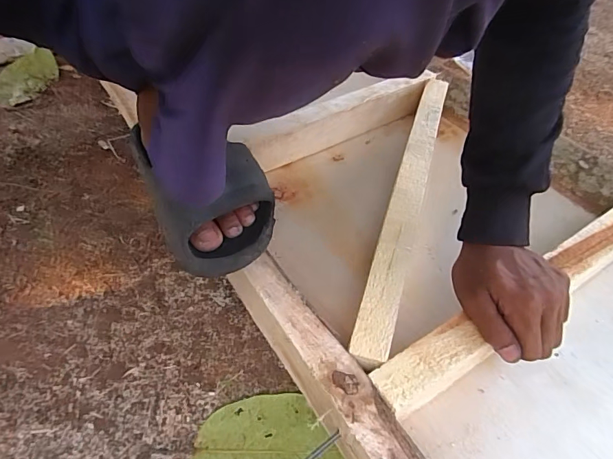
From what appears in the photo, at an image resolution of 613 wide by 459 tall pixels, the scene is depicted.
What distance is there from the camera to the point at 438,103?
0.620 m

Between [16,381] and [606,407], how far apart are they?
1.864 feet

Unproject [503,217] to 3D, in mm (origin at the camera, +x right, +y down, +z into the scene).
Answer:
(186, -11, 394)

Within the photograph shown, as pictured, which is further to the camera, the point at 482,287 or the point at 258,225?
the point at 258,225

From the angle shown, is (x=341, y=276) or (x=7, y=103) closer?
(x=341, y=276)

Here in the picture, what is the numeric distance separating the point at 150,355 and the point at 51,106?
55.0 centimetres

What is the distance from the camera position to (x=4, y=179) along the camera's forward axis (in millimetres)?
603

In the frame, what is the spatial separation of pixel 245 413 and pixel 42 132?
0.584m

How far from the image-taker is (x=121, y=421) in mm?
394

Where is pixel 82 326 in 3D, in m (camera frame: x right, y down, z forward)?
(-0.247, 0.107, 0.458)

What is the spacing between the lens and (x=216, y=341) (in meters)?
0.453

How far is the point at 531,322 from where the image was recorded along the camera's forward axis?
1.130 feet

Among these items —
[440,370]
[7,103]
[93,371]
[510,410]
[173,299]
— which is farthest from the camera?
[7,103]

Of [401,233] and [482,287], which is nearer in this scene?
[482,287]

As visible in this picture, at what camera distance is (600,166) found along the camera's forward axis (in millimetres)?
550

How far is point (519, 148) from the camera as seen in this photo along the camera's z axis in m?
0.378

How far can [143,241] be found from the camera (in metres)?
0.543

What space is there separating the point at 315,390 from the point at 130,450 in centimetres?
18.4

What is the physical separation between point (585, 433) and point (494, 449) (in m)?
0.089

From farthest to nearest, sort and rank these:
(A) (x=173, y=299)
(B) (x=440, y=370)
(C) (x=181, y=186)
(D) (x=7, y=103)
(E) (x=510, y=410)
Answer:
(D) (x=7, y=103) > (A) (x=173, y=299) > (E) (x=510, y=410) > (B) (x=440, y=370) > (C) (x=181, y=186)

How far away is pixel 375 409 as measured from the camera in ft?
1.057

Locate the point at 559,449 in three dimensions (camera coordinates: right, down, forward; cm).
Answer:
(22.0, 19.2, 36.2)

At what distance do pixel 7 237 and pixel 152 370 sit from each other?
0.926 feet
